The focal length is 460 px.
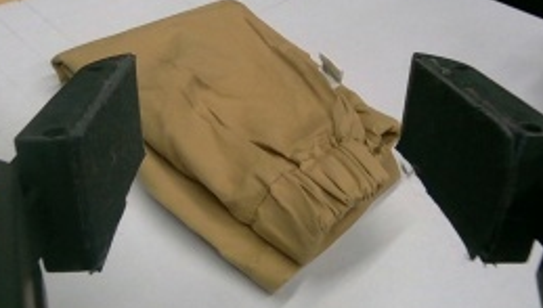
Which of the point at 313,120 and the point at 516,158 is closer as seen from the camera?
the point at 516,158

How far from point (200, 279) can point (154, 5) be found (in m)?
0.283

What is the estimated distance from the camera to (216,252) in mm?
246

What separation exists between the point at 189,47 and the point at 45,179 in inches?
10.79

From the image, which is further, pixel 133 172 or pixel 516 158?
pixel 133 172

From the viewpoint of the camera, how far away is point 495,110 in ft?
0.272

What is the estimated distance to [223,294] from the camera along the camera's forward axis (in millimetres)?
230

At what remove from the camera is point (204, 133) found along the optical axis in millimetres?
269

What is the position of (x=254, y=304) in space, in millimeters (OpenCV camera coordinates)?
(-9, 74, 229)

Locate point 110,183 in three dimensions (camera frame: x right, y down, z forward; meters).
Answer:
(-0.032, 0.006, 0.089)

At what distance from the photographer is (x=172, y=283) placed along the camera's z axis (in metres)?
0.230

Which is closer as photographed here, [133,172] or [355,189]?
[133,172]

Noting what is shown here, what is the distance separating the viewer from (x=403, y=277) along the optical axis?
25.2 centimetres

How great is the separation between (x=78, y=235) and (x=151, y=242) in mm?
171

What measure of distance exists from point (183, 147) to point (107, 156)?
170mm

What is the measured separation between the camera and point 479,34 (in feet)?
1.512

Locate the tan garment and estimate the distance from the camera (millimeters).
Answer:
[246, 126], 285 millimeters

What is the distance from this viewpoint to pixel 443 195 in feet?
0.321
